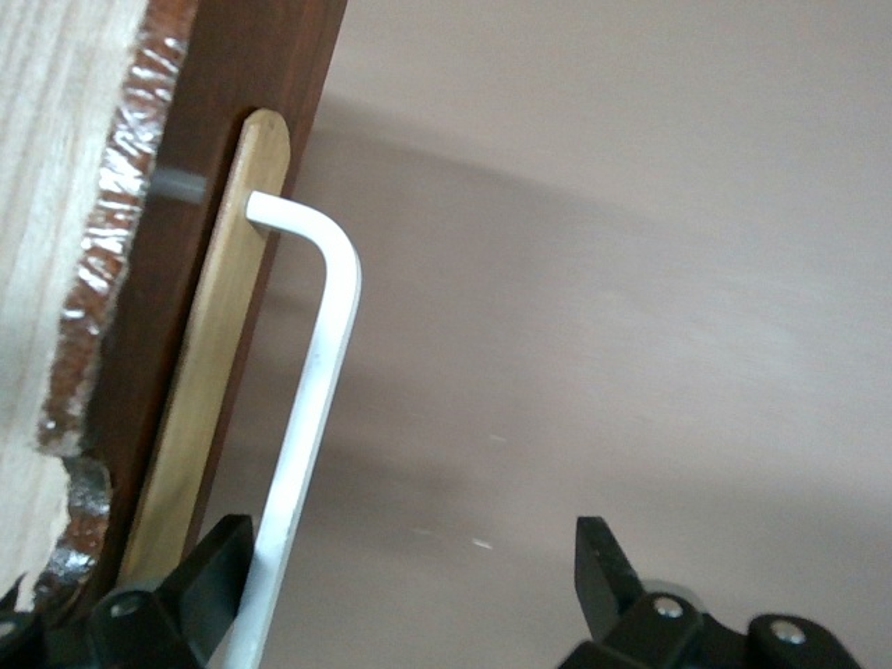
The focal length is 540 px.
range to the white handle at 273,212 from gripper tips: 4 in
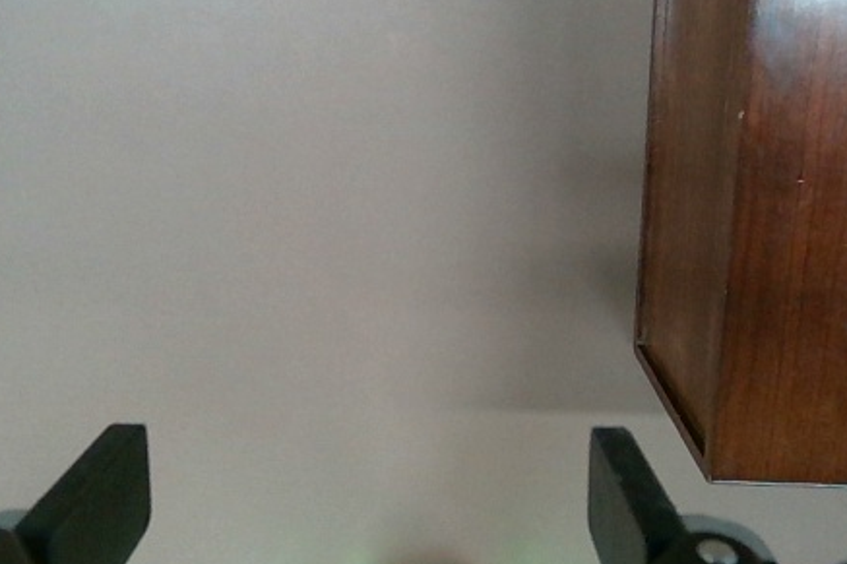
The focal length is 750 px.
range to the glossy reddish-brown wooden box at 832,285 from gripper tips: 15 in
